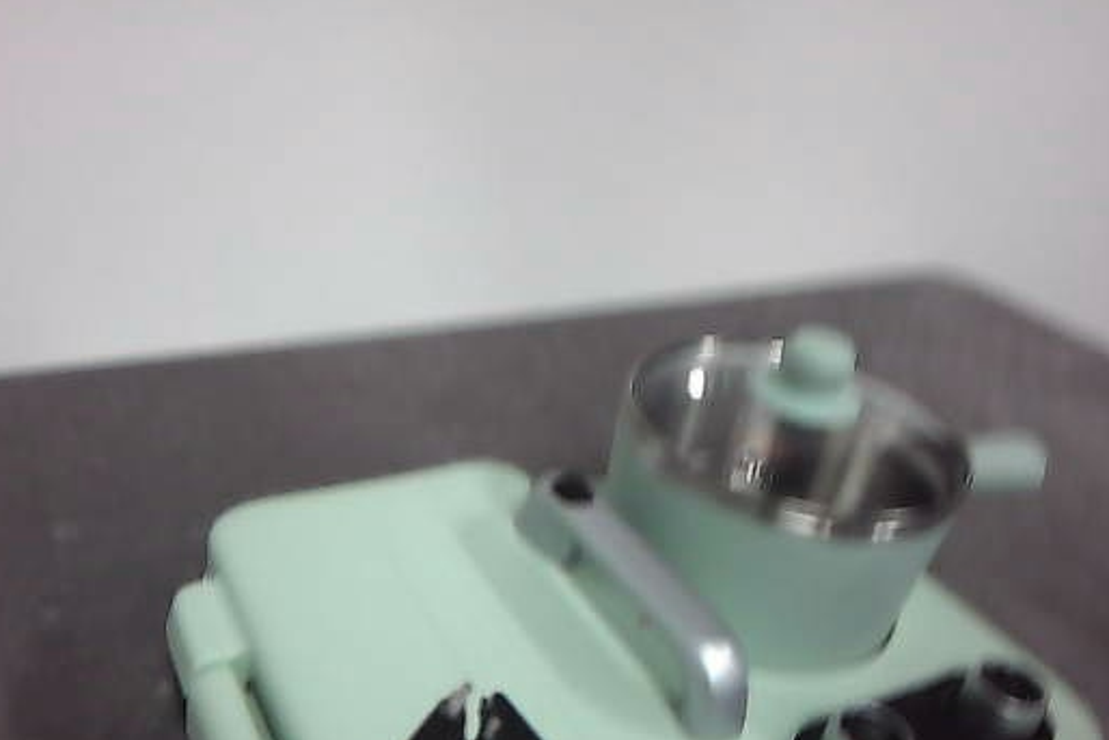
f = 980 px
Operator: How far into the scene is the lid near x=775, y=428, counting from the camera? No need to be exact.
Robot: Estimated at 44 centimeters.
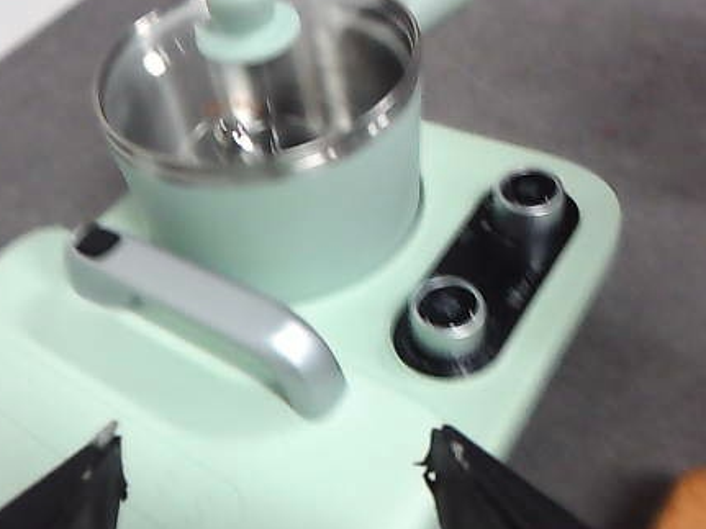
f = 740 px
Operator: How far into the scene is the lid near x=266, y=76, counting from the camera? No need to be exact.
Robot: Estimated at 35 centimeters.
